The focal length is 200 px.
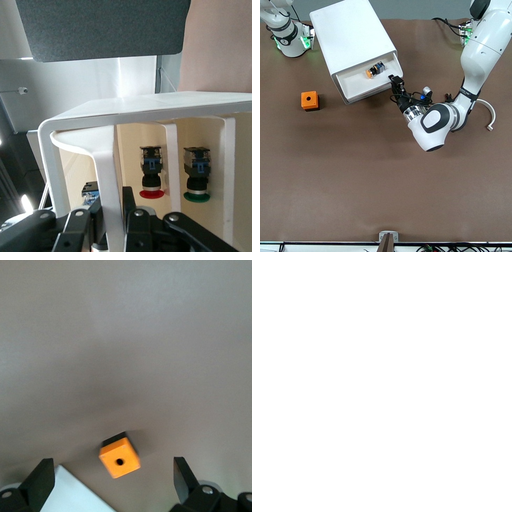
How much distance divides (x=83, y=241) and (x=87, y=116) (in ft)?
0.434

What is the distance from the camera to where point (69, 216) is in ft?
0.379

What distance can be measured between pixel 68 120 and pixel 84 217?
112mm

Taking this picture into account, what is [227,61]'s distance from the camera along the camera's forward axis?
38.5 cm

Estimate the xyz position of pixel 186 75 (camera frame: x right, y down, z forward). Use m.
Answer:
(0.181, -0.153, 0.610)

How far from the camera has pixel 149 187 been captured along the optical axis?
12.15 inches

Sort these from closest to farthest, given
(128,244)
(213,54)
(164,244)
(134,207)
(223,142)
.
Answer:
(128,244) < (164,244) < (134,207) < (223,142) < (213,54)

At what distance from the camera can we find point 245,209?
292mm

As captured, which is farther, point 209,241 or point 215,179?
point 215,179

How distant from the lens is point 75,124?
205 millimetres

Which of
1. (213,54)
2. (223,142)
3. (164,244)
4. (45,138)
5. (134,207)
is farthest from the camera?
(213,54)

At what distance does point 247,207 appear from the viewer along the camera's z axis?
0.292 m

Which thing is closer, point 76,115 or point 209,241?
point 209,241

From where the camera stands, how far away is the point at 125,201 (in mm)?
135

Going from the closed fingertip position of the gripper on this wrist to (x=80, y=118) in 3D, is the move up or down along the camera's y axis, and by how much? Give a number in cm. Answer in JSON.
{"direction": "up", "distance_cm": 7.1}

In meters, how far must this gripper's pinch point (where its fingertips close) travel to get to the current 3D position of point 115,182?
0.046

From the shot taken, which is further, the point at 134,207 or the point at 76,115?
the point at 76,115

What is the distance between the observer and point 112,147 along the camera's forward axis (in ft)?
0.434

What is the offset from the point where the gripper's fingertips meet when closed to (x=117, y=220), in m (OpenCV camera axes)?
(0.001, -0.004, -0.035)

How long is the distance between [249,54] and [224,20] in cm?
10.8

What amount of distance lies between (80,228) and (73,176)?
18.0cm

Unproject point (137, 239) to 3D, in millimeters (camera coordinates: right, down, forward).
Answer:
(5, 50, 88)

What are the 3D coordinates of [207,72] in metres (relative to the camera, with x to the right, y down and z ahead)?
(0.189, -0.125, 0.467)

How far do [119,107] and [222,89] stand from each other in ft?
0.855

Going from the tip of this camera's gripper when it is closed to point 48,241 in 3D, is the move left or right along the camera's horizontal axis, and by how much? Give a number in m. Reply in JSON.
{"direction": "left", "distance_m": 0.033}

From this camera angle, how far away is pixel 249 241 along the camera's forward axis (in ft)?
0.969

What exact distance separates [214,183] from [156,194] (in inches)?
3.38
